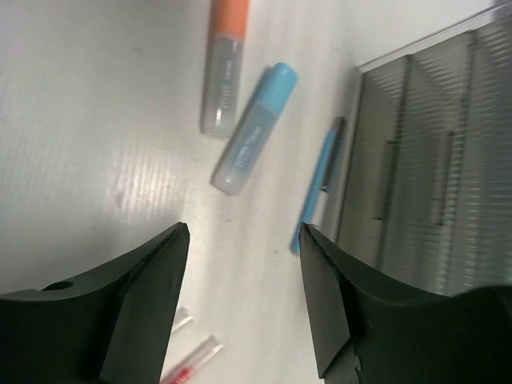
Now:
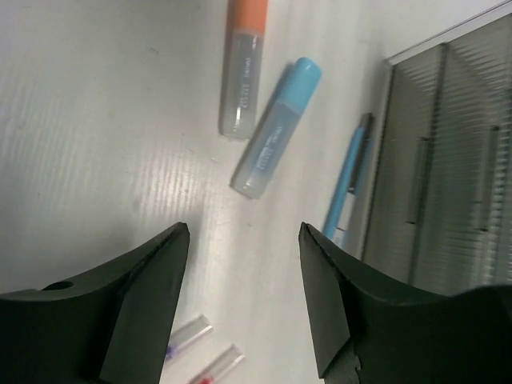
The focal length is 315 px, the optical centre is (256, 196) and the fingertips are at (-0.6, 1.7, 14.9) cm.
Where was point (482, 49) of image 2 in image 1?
[441, 62]
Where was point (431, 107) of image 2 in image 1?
[397, 113]
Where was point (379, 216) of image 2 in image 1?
[350, 213]
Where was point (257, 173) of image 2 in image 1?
[236, 171]
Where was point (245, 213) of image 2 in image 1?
[224, 209]
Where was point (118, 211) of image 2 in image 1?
[100, 206]
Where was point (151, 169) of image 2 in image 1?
[134, 165]
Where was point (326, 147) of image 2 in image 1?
[301, 148]
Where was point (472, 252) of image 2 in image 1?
[431, 244]
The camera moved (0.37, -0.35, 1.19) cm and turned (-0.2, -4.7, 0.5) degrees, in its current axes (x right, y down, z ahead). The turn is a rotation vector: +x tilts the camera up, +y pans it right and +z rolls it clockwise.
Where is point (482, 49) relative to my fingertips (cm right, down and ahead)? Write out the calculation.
In image 1: (441, 62)
Lens distortion: small
Corrected for the turn = (441, 62) rotated by (0.2, 4.7, -0.5) degrees = (477, 52)
Disparity in x = 477 - 482 = -5 px, too small to triangulate
Depth by eye: about 23.0 cm
Right of the camera: about 16.8 cm
Down from the camera: about -11.0 cm
From the fingertips = (right, down, depth) - fingertips = (16.8, -11.0, 23.0) - (-0.6, 1.7, 14.9) = (17.4, -12.7, 8.1) cm
Between the fingers? no
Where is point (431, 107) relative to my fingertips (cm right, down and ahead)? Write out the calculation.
In image 1: (397, 113)
Lens distortion: small
Corrected for the turn = (397, 113) rotated by (0.2, 4.7, -0.5) degrees = (429, 107)
Disparity in x = 429 - 431 = -2 px, too small to triangulate
Depth by eye: about 25.4 cm
Right of the camera: about 14.3 cm
Down from the camera: about -7.3 cm
From the fingertips = (right, down, depth) - fingertips = (14.3, -7.3, 25.4) - (-0.6, 1.7, 14.9) = (14.9, -9.0, 10.5) cm
Between the fingers? no
